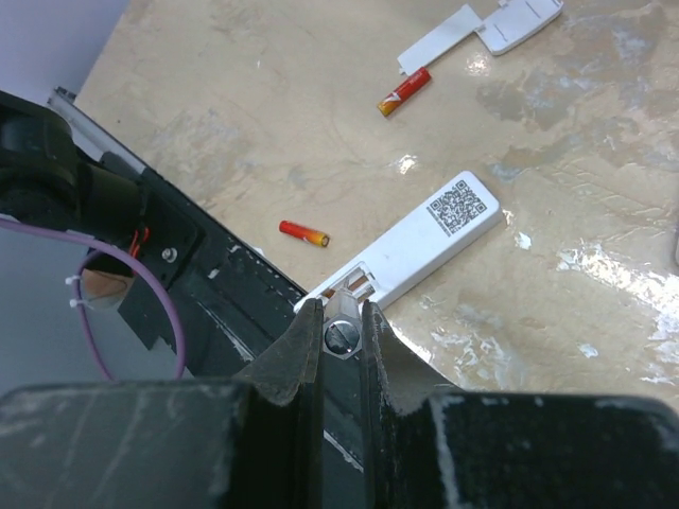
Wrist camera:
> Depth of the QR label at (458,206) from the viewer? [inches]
10.0 in
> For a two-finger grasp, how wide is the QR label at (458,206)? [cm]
2.8 cm
